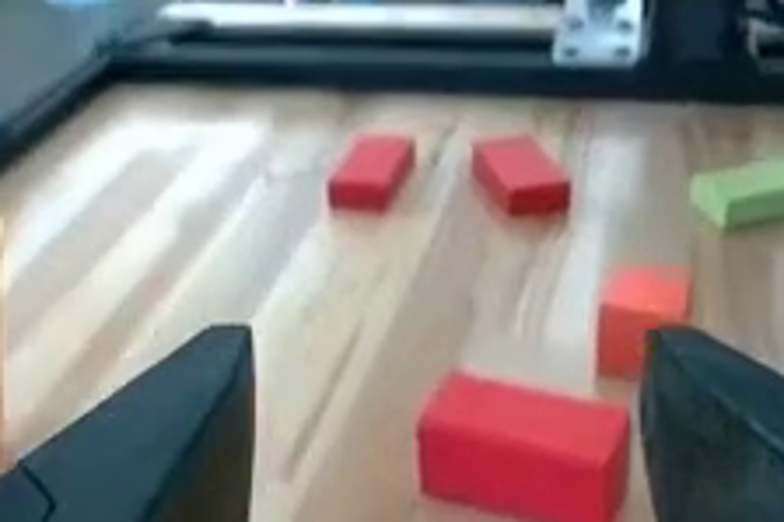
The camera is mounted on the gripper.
Measured horizontally, which is nearer the right border of the photo: the red block seen at (526, 450) or the orange block seen at (649, 292)?
A) the red block
B) the orange block
B) the orange block
Which way should the wrist shift in the image, right or left, to go from hovering above the red block seen at (526, 450) to hovering above the orange block seen at (649, 292)?
A) left
B) right
B) right
